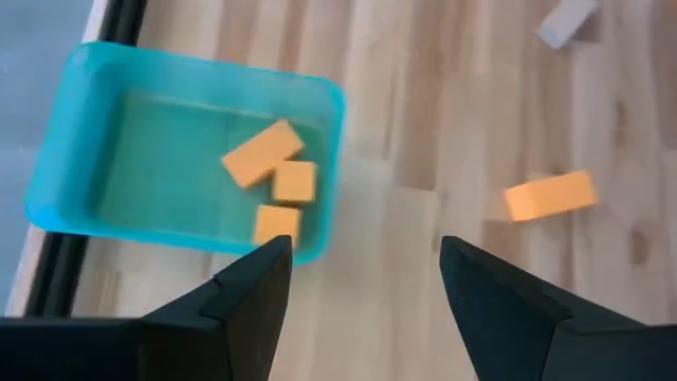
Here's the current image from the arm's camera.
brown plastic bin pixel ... brown plastic bin not visible
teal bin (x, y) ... <186, 158>
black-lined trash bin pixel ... not in frame
